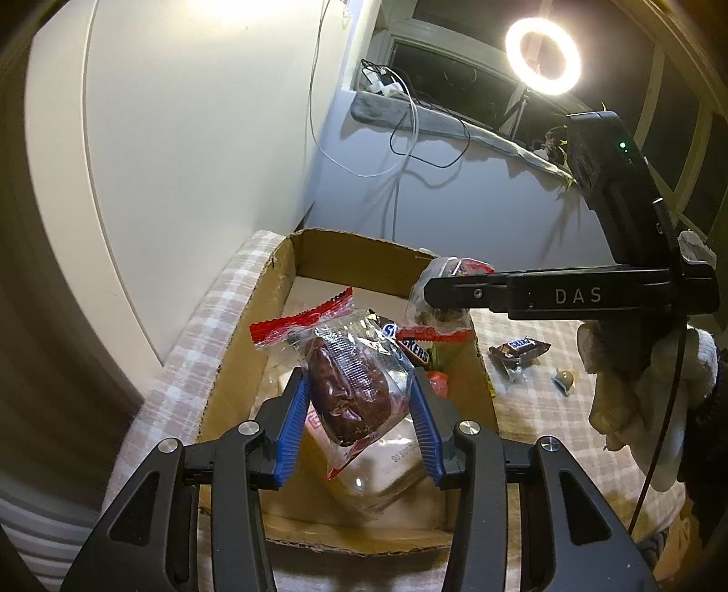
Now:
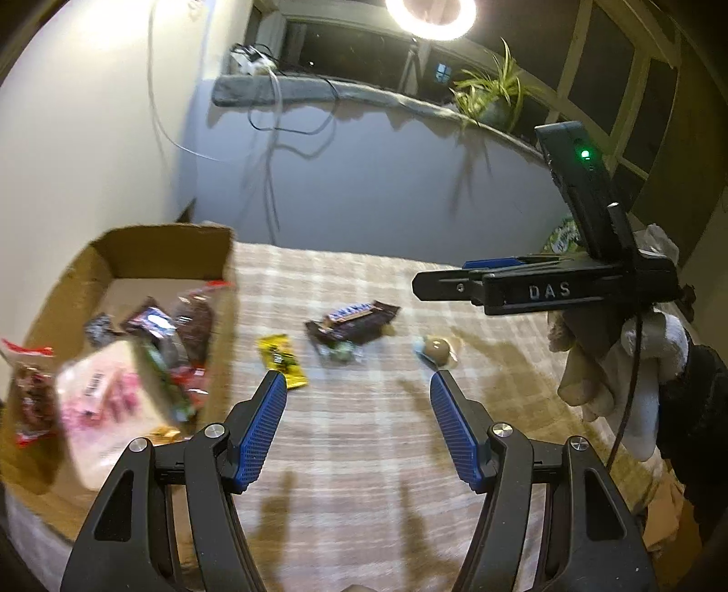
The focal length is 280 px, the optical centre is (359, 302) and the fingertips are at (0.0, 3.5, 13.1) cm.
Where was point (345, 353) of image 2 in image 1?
[518, 374]
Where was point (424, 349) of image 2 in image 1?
[557, 377]
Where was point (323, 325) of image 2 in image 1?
[504, 351]
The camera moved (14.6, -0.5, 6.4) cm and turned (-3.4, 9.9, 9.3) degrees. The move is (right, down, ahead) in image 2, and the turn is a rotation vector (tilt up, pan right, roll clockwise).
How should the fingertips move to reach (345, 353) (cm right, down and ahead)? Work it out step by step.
Same point in image 1: (518, 374)
Lens distortion: too large to triangulate
Estimated depth ≈ 22.8 cm
Right of the camera ≈ -1.2 cm
Down from the camera ≈ 4.3 cm
Offset = (right, down, depth) − fingertips = (-1.2, 4.3, 22.8) − (0.0, 3.5, 13.1) = (-1.2, 0.8, 9.7) cm
Between the fingers? no
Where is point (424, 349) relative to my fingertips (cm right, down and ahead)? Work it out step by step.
Same point in image 1: (557, 377)
Lens distortion: too large to triangulate
Estimated depth ≈ 25.3 cm
Right of the camera ≈ 6.0 cm
Down from the camera ≈ 4.4 cm
Offset = (right, down, depth) − fingertips = (6.0, 4.4, 25.3) − (0.0, 3.5, 13.1) = (6.0, 0.9, 12.2) cm
Between the fingers? no
